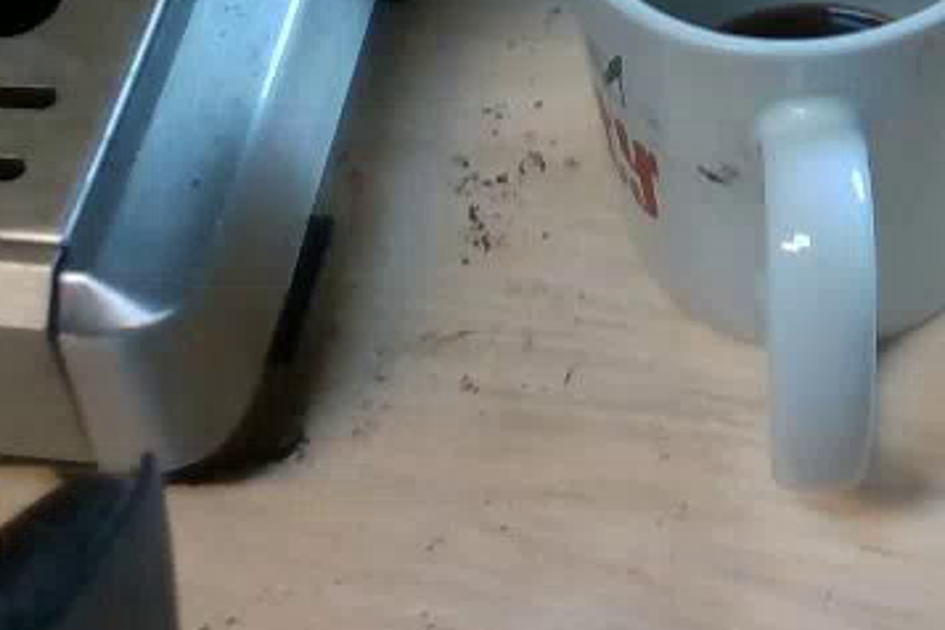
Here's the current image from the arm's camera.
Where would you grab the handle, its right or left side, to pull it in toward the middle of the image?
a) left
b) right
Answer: a
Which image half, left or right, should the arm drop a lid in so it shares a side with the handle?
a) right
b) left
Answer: a
